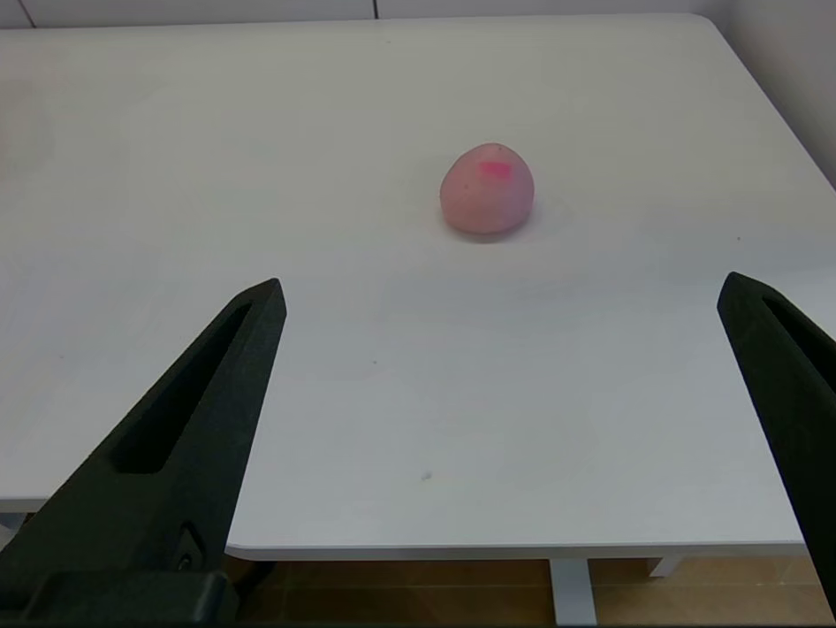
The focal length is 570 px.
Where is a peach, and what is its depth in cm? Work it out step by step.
Pixel: (487, 190)
Endpoints: (440, 190), (534, 190)
Size in pixels = 534 − 440 = 94 px
Actual size ≈ 6.2 cm
Depth = focal length × actual size ÷ size in pixels = 570 × 6.2 ÷ 94 = 37.6 cm
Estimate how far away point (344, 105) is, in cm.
51.4
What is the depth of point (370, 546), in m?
0.250
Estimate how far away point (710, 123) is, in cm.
47.9
